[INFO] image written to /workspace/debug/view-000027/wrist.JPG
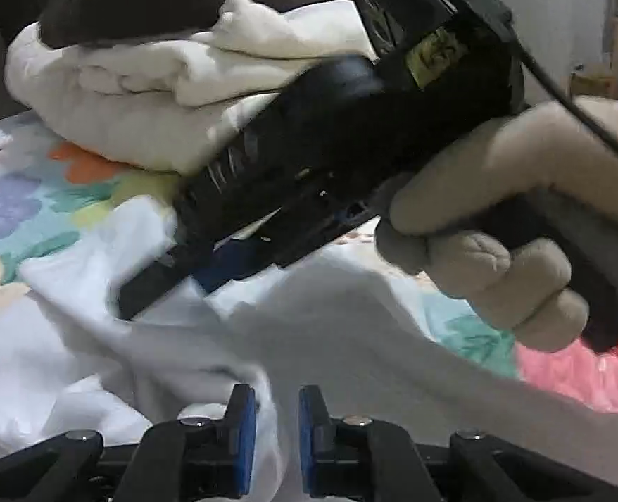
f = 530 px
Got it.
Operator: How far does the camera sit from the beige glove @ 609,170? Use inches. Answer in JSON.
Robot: {"value_in": 6.4}
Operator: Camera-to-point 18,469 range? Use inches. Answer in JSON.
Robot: {"value_in": 2.9}
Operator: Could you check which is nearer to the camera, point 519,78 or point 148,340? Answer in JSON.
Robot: {"value": "point 519,78"}
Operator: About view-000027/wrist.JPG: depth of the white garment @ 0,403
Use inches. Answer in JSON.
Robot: {"value_in": 8.6}
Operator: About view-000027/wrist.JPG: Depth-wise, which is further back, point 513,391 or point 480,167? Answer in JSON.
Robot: {"value": "point 513,391"}
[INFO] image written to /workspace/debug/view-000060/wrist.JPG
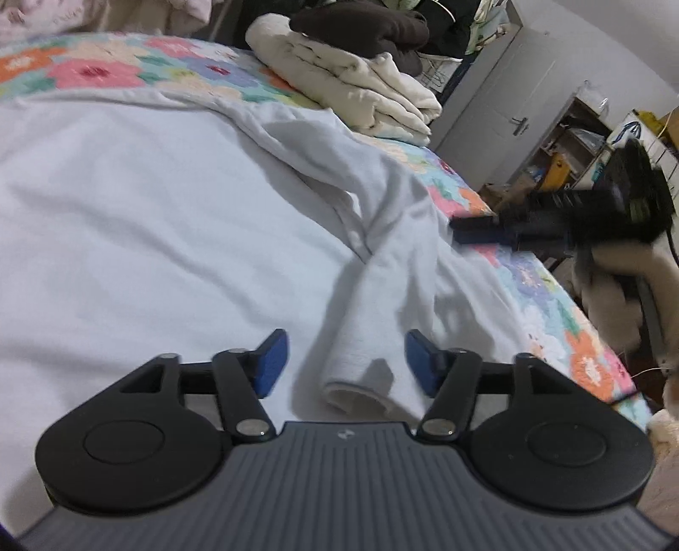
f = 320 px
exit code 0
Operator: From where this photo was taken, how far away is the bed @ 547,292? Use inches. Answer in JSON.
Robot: {"value_in": 19.4}
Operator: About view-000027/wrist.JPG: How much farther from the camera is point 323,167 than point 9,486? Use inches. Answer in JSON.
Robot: {"value_in": 4.3}
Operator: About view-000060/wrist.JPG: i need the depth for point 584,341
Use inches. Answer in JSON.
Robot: {"value_in": 17.6}
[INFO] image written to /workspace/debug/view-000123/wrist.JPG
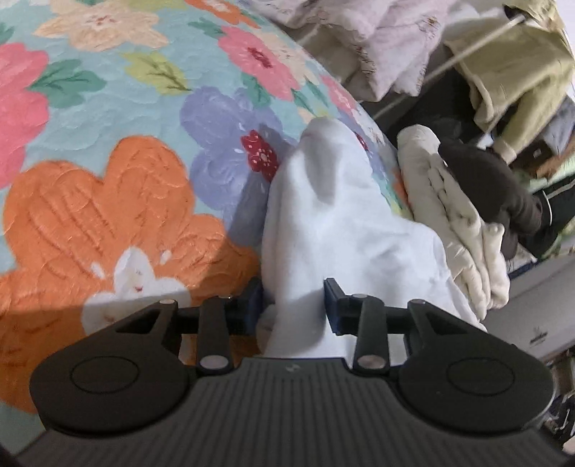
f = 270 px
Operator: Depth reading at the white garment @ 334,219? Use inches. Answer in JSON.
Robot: {"value_in": 7.3}
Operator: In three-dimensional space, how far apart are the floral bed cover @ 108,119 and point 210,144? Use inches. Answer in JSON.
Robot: {"value_in": 3.0}
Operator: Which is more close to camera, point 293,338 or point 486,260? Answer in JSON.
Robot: {"value": "point 293,338"}
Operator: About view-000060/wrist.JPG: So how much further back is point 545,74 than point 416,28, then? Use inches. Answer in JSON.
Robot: {"value_in": 64.1}
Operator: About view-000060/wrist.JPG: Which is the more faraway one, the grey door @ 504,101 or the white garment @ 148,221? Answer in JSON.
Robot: {"value": "grey door"}
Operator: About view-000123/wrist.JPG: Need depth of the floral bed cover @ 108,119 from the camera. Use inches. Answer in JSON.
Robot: {"value_in": 4.9}
